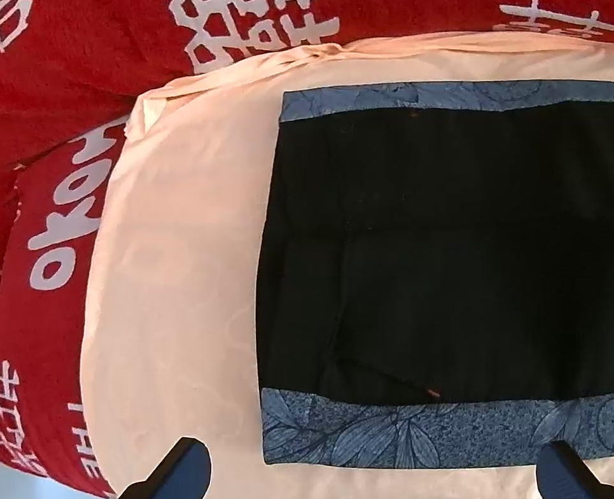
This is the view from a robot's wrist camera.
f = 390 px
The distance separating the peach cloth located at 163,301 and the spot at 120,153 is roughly 267 mm.
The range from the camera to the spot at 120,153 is 509 mm.
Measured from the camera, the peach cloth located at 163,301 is 372 mm away.
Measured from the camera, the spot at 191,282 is 370 mm away.
